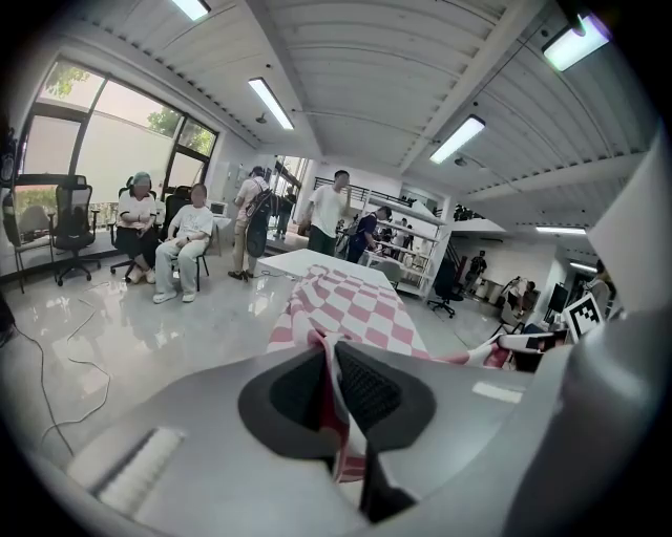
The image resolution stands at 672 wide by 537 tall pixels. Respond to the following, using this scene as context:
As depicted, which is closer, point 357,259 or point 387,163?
point 357,259

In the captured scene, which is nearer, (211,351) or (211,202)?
(211,351)

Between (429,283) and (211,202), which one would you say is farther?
(429,283)

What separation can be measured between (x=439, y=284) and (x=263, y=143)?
227.86 inches

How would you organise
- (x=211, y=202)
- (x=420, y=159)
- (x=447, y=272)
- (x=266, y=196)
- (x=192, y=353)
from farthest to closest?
(x=447, y=272) → (x=420, y=159) → (x=211, y=202) → (x=266, y=196) → (x=192, y=353)

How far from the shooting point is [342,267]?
97.2 centimetres

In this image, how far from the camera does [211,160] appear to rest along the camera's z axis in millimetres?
2638

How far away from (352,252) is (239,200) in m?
1.91

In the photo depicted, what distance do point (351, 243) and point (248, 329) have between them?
2054 mm

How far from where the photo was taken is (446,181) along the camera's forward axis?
9.942 feet

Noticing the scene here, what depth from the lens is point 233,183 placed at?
2932 millimetres

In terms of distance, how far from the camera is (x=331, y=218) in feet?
7.13

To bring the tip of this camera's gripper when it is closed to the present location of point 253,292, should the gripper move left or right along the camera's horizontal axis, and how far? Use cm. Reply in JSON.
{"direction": "left", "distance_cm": 97.6}

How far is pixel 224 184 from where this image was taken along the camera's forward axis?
8.873ft

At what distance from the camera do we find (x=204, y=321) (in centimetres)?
112.2

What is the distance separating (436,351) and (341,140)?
4116 mm

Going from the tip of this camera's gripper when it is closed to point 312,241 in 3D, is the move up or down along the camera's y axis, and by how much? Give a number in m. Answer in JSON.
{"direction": "up", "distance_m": 0.396}

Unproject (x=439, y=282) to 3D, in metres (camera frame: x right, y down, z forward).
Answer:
(2.456, 0.388, 3.133)

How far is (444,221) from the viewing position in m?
3.05

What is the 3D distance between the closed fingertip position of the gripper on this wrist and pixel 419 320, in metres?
2.87

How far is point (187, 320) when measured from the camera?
1.04m

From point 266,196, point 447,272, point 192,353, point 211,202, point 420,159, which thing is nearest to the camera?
point 192,353

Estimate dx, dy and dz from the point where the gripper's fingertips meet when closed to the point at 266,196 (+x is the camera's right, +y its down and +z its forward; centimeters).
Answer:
(-80.9, -91.9, 170.4)

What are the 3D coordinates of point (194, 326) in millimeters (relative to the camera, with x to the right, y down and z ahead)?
(-1119, 509, 1023)

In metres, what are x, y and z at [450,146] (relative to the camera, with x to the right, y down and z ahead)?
(1.620, -1.604, 1.506)

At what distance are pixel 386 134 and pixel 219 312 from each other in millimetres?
3601

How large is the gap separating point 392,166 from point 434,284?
3.05 meters
